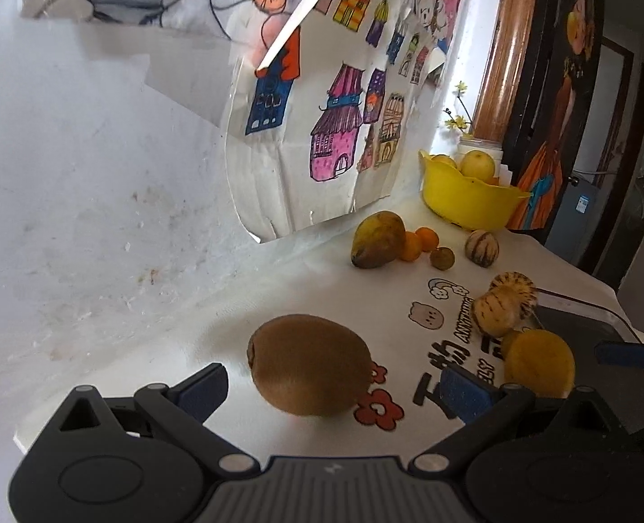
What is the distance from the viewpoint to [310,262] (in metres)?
0.308

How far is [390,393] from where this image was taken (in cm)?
18.7

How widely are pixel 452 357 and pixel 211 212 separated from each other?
199 millimetres

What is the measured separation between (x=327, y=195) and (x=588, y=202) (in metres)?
2.007

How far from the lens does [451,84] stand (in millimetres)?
560

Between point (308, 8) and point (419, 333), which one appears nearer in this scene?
point (308, 8)

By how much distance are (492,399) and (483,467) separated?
0.046 meters

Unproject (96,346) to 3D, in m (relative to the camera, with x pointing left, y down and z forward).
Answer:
(0.128, 0.045, 0.152)

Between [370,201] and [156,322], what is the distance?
30.9cm

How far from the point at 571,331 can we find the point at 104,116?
0.452 metres

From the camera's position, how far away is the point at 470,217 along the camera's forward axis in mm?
506

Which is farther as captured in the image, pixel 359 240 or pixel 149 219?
pixel 359 240

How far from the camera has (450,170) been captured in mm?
485

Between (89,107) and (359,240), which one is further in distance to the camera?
(359,240)

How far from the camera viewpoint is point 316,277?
289 millimetres

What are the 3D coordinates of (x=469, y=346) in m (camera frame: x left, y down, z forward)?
(-0.120, 0.069, 0.247)

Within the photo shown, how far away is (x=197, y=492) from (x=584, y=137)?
271.1 centimetres

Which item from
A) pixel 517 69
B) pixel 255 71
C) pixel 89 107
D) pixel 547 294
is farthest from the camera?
pixel 517 69

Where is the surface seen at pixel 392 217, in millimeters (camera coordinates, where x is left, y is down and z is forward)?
(-71, -45, 330)

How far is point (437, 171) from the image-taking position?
51.3cm

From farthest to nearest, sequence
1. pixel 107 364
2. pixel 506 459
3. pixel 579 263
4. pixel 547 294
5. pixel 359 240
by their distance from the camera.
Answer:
pixel 579 263 → pixel 547 294 → pixel 359 240 → pixel 107 364 → pixel 506 459

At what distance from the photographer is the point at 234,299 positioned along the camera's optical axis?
232 millimetres

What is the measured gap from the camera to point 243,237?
24.2 cm
